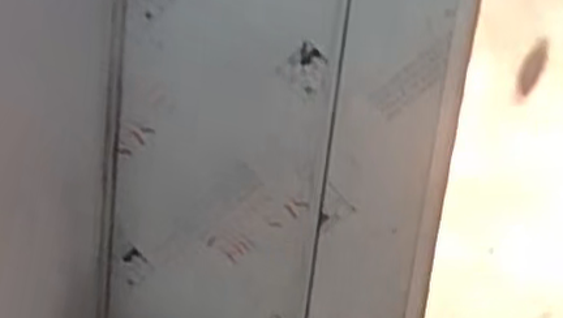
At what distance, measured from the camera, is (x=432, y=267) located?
191.6cm

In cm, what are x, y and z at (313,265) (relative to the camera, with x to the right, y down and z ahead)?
(6.5, 21.7, 186.1)

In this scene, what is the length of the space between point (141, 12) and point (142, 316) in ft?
2.277

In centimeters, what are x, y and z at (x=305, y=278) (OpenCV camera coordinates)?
(4.9, 24.3, 185.7)

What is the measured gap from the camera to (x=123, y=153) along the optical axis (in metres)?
1.770

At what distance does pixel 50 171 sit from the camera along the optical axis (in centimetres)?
137.9

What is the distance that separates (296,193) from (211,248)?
21.9 cm

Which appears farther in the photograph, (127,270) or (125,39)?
(127,270)

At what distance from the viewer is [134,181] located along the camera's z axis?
1.792m

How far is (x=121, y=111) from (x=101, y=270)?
0.307m

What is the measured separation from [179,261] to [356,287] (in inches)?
14.57

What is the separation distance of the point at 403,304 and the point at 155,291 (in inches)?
20.36

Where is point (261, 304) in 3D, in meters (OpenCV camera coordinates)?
(-0.042, 0.300, 1.885)

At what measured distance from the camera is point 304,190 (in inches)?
69.68

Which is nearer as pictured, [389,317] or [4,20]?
[4,20]

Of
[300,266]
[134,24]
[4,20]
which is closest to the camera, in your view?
[4,20]

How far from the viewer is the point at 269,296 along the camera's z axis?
188.0 centimetres

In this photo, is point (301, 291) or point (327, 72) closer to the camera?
point (327, 72)

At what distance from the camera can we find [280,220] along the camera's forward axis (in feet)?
5.925

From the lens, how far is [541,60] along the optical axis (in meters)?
1.862

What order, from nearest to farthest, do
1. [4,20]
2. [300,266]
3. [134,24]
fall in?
[4,20] < [134,24] < [300,266]

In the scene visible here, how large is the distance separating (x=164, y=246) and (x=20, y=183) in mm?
555

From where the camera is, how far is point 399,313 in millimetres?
1911
